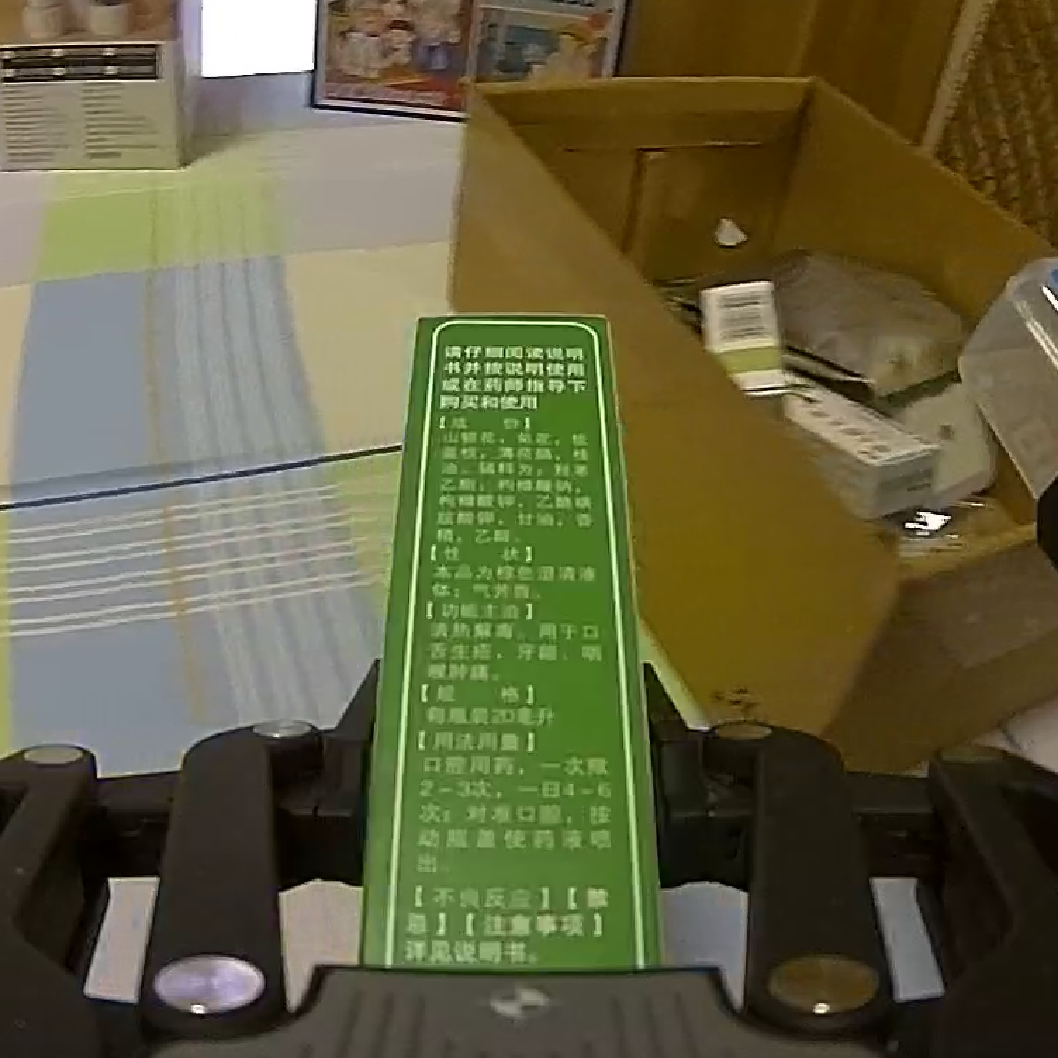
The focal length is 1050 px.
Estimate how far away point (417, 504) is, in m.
0.132
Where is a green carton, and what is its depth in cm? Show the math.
Position in the image: (512, 633)
Edges: (384, 643), (639, 643)
Size in the image = 639 - 384 = 255 px
True size ≈ 2.9 cm
Depth = focal length · true size / size in the image = 1050 · 2.9 / 255 = 11.9 cm
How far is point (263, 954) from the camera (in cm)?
6.5
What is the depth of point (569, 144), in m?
0.531
